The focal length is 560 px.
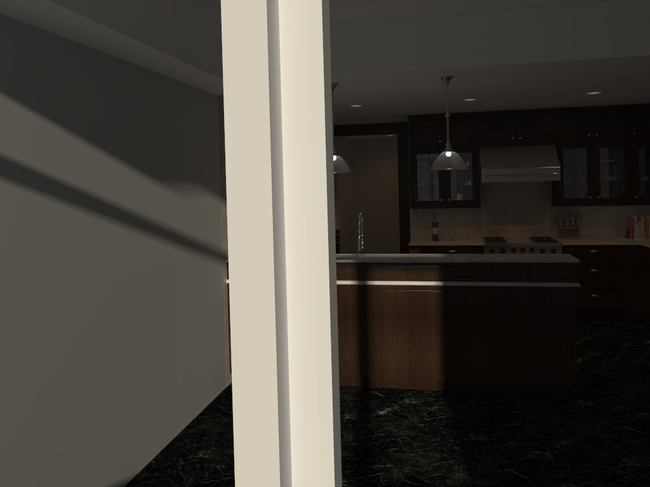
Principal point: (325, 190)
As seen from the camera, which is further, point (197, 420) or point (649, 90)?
point (649, 90)

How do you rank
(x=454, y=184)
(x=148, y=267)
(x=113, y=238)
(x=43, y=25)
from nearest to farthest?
(x=43, y=25)
(x=113, y=238)
(x=148, y=267)
(x=454, y=184)

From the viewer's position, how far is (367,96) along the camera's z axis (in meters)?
5.68

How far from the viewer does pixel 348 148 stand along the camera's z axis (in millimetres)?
11115

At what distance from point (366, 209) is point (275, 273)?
1077 centimetres

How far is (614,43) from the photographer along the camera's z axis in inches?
162

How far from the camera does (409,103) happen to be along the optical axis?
6.28 metres

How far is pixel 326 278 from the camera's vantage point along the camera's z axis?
2.62 feet

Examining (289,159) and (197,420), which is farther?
(197,420)

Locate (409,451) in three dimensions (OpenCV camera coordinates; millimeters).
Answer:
(539, 1663, 3563)

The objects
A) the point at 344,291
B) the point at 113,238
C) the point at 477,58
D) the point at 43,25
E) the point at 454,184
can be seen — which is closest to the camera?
the point at 43,25

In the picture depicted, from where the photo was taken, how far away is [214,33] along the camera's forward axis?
392 centimetres

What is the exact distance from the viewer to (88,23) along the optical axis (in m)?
2.57

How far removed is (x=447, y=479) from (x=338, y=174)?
7.08 m

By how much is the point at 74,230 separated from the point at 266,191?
243 centimetres

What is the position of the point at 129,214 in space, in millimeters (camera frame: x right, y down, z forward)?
(-1171, 141, 3361)

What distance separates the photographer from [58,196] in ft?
8.97

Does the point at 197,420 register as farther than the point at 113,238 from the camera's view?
Yes

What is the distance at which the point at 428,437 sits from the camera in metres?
3.75

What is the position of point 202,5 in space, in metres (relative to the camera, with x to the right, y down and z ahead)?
(-0.82, -1.23, 3.73)

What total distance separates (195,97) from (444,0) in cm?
198

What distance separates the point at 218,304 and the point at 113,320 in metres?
1.54

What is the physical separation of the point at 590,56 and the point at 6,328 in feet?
13.4
